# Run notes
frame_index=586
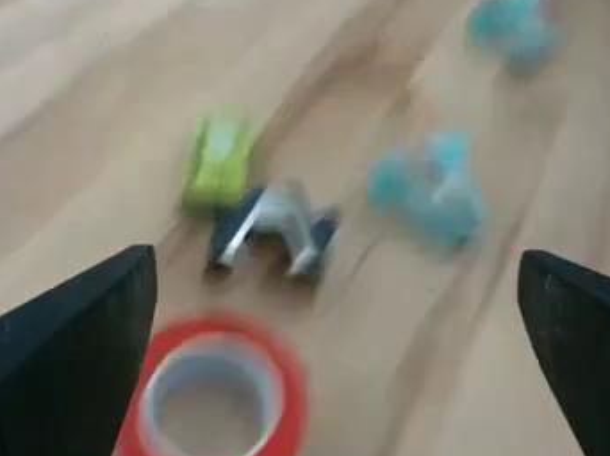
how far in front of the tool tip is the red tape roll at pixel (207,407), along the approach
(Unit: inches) 3in
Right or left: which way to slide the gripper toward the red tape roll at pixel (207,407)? Left
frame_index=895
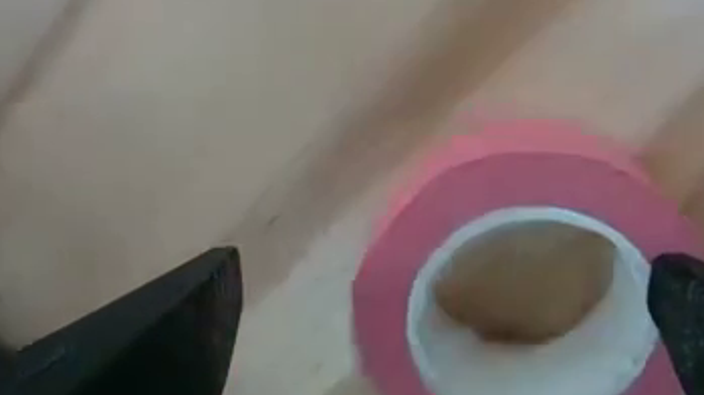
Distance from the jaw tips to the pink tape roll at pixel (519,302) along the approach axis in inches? 1in
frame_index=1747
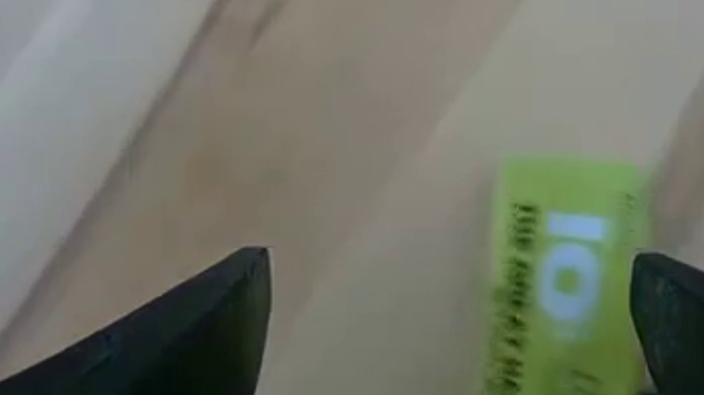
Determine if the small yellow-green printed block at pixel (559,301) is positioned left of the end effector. No
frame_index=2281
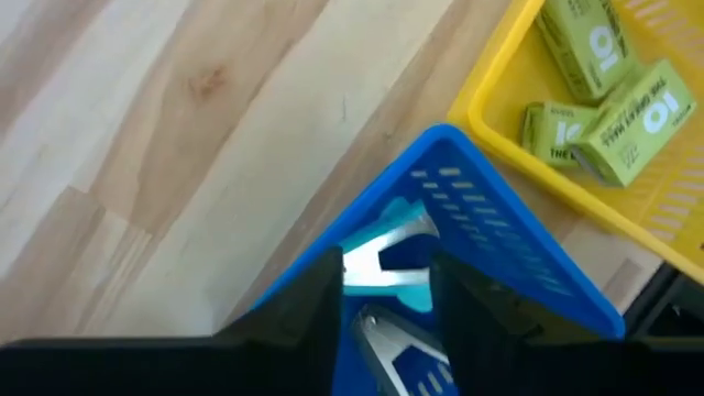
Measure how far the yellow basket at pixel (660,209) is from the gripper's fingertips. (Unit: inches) 7in
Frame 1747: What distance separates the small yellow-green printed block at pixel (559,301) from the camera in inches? 5in
